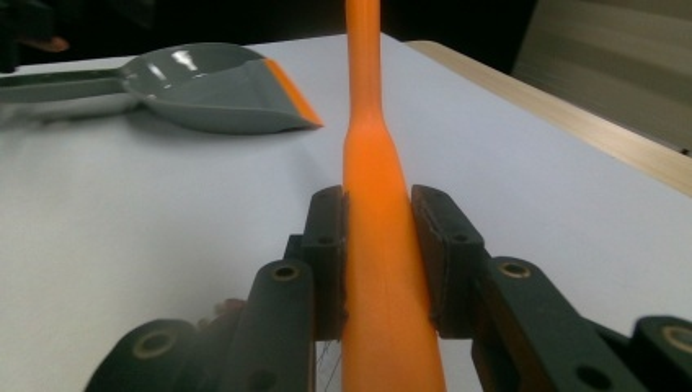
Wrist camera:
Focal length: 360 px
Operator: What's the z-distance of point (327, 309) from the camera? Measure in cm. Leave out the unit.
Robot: 7.8
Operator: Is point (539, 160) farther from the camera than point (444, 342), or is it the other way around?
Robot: point (539, 160)
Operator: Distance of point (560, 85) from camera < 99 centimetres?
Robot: nope
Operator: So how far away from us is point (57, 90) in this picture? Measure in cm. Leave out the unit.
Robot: 27.7
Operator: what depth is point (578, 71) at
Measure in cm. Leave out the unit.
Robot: 127.0
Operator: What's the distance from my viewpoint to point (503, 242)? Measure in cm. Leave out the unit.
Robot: 19.6
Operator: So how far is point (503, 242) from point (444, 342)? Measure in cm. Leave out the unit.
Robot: 7.7
